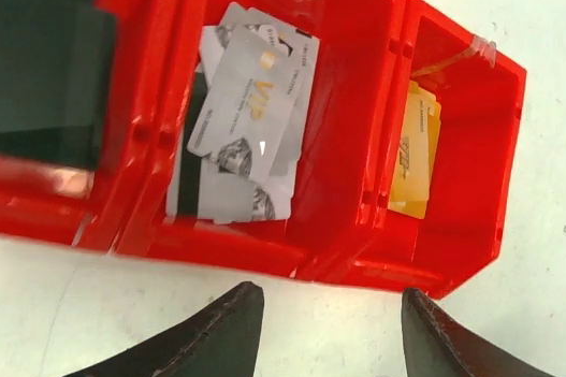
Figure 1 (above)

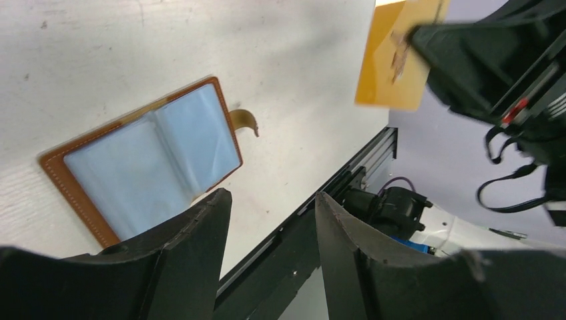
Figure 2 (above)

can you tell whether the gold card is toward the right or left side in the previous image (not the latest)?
right

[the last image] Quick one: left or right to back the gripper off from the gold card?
left

